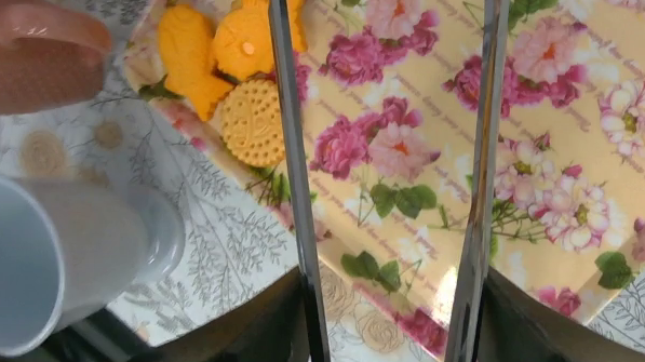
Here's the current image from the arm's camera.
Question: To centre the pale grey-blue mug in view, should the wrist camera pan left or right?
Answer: Left.

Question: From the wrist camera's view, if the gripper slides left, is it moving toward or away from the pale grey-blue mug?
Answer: Toward.

